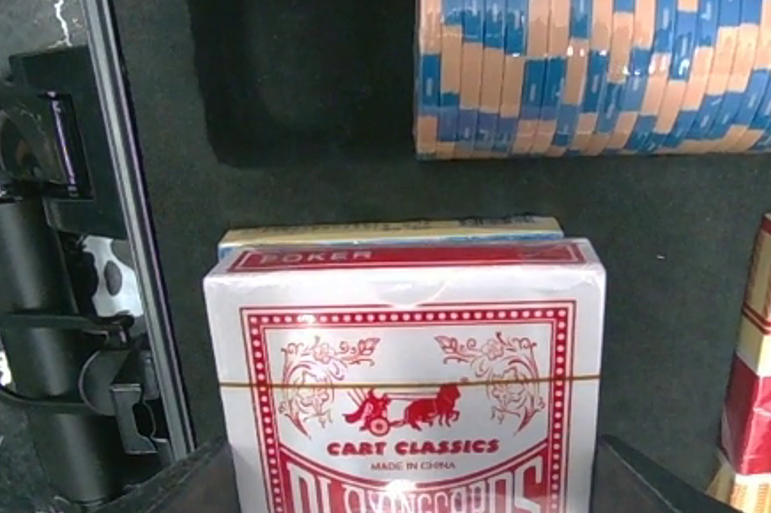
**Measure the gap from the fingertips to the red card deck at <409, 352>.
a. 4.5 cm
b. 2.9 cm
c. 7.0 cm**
b.

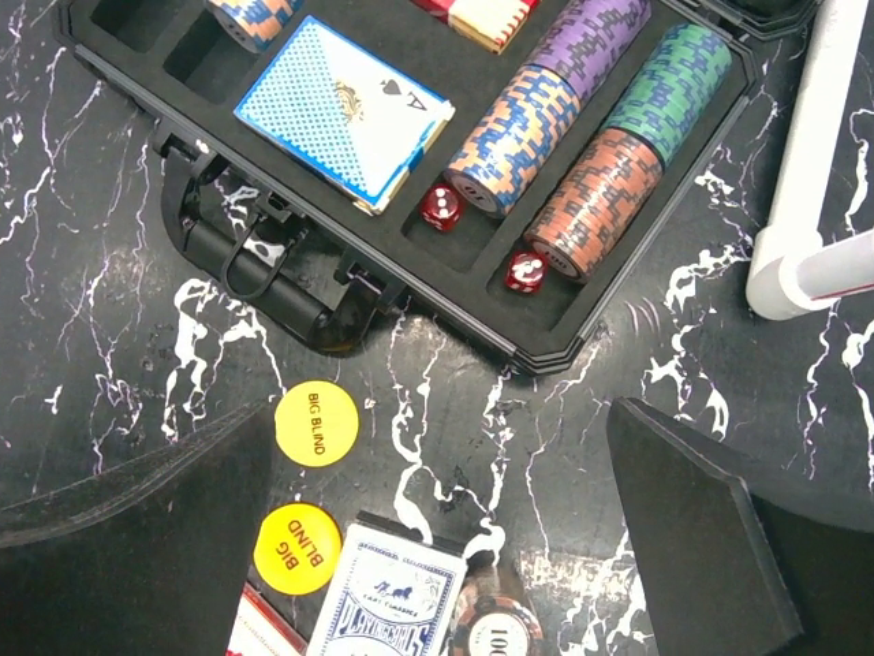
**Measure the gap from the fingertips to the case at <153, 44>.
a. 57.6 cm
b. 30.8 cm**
b.

